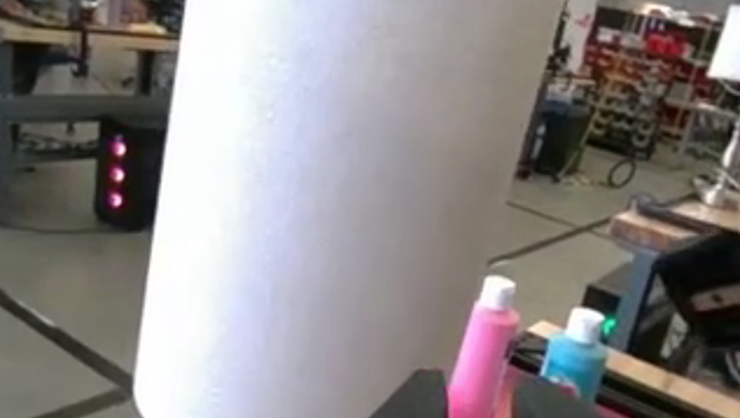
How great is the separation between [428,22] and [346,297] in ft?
0.355

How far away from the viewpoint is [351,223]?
0.291 metres

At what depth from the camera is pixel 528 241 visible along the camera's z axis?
4.587m

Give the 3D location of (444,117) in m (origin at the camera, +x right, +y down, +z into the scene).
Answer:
(0.028, -0.033, 0.287)

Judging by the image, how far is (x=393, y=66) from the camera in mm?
276

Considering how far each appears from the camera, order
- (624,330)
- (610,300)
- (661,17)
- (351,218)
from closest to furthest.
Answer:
1. (351,218)
2. (624,330)
3. (610,300)
4. (661,17)

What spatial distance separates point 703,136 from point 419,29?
6.037 meters

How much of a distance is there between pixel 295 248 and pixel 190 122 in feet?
0.218

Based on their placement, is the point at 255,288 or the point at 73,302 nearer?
the point at 255,288

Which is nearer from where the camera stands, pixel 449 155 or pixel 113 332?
pixel 449 155

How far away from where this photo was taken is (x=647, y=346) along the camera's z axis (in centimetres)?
226.7

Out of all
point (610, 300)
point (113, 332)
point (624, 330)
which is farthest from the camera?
point (113, 332)

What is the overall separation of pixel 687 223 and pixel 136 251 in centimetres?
257.0

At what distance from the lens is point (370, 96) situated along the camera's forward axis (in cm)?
27.9

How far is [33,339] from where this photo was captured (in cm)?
263.7

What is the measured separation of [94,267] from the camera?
3352 mm

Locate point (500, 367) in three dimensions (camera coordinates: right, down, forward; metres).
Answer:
(0.118, 0.143, 0.664)

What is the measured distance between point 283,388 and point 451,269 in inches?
3.38

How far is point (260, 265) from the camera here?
0.297m

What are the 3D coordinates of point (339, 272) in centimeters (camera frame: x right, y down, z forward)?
(-1.1, 2.5, 29.6)

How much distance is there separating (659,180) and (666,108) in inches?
22.68

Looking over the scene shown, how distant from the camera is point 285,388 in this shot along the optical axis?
0.305 m

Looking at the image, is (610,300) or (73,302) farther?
(73,302)
